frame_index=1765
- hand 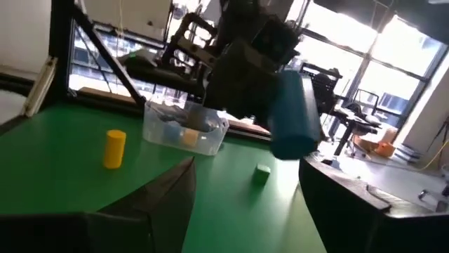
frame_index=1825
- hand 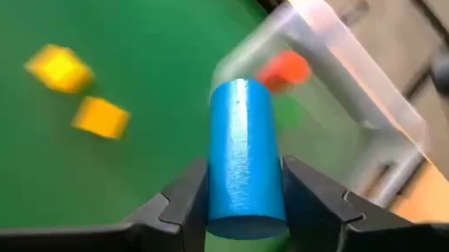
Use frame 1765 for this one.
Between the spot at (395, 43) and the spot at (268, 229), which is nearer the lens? The spot at (268, 229).
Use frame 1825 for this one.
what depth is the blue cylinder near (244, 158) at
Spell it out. Four inches.
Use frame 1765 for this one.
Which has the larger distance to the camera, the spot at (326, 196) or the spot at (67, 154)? The spot at (67, 154).
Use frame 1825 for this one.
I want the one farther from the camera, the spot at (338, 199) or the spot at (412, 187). The spot at (412, 187).
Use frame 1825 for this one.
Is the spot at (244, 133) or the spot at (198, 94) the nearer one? The spot at (244, 133).
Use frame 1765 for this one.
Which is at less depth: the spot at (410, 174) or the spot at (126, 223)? The spot at (126, 223).
